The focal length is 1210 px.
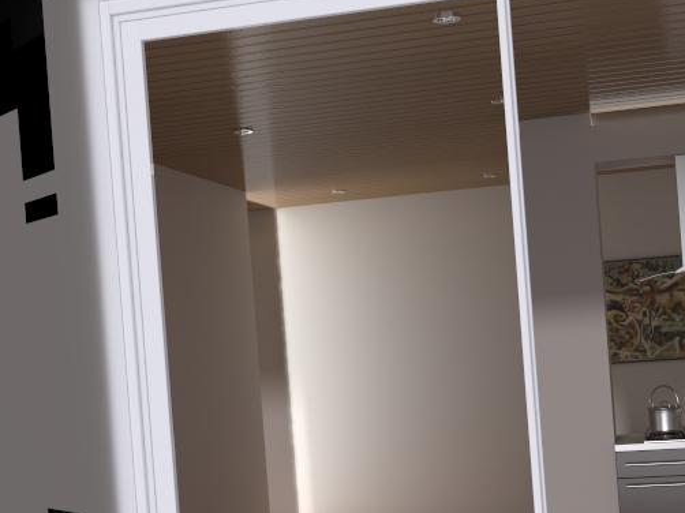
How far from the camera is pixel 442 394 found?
31.7ft

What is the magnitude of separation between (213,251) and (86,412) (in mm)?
4625

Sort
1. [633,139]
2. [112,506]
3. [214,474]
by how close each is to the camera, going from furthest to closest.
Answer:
[214,474] → [633,139] → [112,506]

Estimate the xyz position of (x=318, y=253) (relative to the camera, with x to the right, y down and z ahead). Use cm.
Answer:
(-20, -2, 998)

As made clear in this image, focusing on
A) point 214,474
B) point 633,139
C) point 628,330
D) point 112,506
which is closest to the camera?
point 112,506

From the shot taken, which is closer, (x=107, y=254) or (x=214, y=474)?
(x=107, y=254)

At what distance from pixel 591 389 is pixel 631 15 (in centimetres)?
255

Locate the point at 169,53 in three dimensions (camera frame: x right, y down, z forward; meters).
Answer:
(-0.65, -0.76, 4.64)

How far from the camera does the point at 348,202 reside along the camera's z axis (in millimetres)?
9935

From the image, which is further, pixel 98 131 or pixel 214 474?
pixel 214 474

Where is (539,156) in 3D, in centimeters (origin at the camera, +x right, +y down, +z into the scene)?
(108, -55, 665)

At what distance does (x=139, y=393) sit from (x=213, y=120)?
2.77 m

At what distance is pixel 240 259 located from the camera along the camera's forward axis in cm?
863

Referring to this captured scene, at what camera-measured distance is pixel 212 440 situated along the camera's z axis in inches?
304

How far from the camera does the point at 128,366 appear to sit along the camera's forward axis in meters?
3.48

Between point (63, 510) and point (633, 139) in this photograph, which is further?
point (633, 139)

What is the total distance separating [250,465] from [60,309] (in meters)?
5.05

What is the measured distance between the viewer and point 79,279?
3.52 metres

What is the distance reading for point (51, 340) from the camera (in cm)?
354

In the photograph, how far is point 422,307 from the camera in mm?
9743

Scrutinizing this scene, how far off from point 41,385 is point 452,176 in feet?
18.6

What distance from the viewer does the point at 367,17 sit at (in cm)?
432

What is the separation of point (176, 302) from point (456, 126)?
79.7 inches
